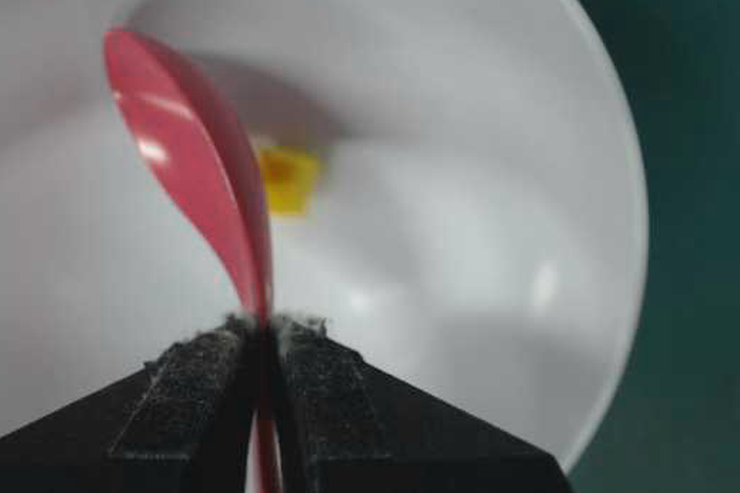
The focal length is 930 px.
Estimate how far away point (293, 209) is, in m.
0.223
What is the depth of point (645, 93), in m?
0.220
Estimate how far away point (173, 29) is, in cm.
20.8
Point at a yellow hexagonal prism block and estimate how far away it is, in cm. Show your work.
Position in the image: (286, 177)
Opposite edges: (289, 148), (295, 215)
Size in the image = √((295 − 289)² + (215 − 148)²) = 67 px
Actual size ≈ 1.6 cm
Distance = focal length × actual size / size in the image = 930 × 1.6 / 67 = 22.2 cm
